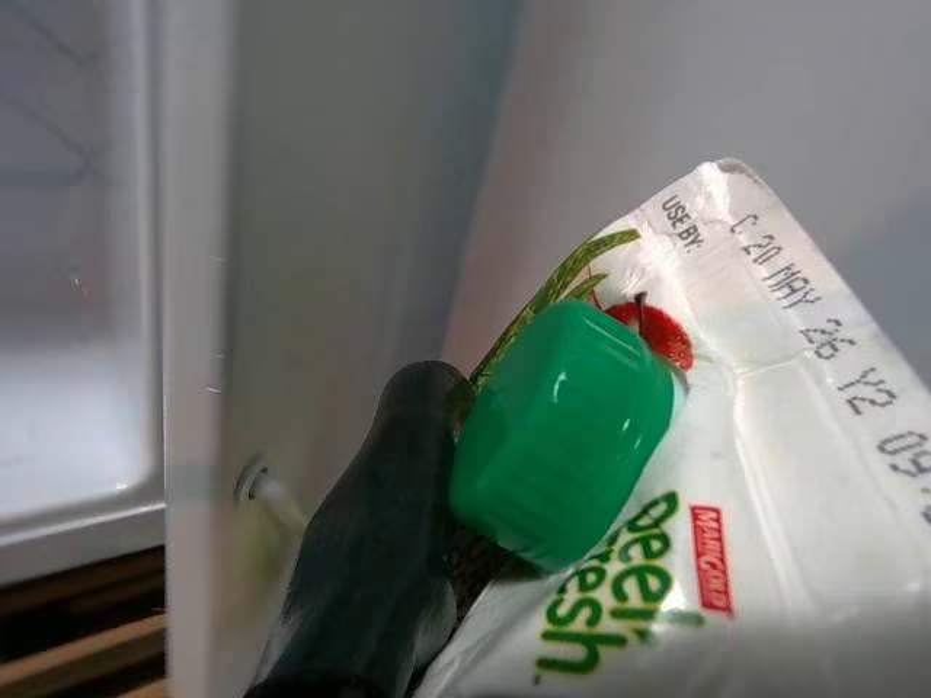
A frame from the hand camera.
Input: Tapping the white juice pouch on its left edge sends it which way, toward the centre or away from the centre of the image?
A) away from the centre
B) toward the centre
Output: A
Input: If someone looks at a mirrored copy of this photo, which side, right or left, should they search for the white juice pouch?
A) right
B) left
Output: B
